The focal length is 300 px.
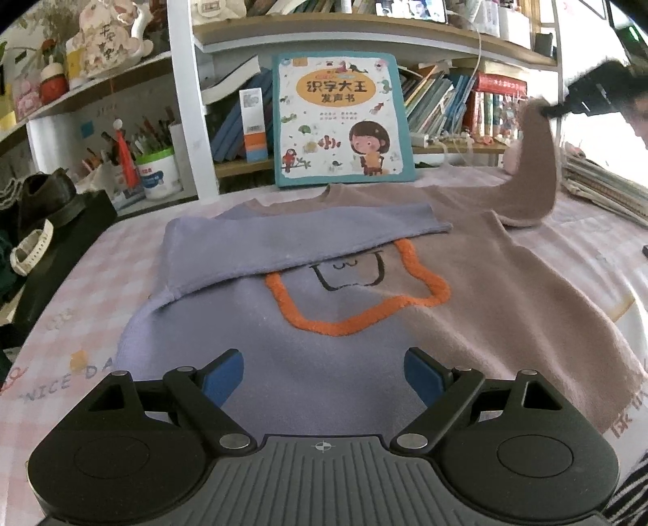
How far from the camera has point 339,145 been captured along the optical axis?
1.589ft

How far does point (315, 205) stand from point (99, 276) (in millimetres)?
308

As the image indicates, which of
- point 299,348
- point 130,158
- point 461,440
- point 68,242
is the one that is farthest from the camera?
point 130,158

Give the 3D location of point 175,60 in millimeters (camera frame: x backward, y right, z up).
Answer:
(-362, -249, 368)

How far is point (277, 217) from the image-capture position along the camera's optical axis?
36.1 centimetres

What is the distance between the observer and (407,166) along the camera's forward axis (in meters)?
0.492

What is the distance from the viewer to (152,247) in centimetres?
36.3

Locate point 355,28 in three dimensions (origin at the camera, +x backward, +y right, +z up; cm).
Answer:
(-46.7, 6.4, 52.3)

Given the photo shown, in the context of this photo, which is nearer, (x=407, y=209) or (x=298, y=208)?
(x=407, y=209)

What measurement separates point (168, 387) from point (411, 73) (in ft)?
2.291

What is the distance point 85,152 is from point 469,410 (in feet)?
3.143

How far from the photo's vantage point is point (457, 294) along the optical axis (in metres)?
0.224

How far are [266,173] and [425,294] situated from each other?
46.0 cm

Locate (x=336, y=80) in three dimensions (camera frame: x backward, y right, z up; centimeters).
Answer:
(-47.4, 2.2, 36.9)

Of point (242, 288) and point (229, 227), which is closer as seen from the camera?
point (242, 288)

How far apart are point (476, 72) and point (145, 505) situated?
2.954ft

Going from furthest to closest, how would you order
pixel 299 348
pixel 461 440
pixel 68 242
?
pixel 68 242 → pixel 299 348 → pixel 461 440

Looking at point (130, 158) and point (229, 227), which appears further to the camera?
point (130, 158)

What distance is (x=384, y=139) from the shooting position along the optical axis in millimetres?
487

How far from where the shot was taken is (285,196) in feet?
1.539

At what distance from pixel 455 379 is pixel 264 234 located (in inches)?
10.68

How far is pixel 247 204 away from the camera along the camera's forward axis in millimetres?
402

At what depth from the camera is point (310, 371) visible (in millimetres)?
175
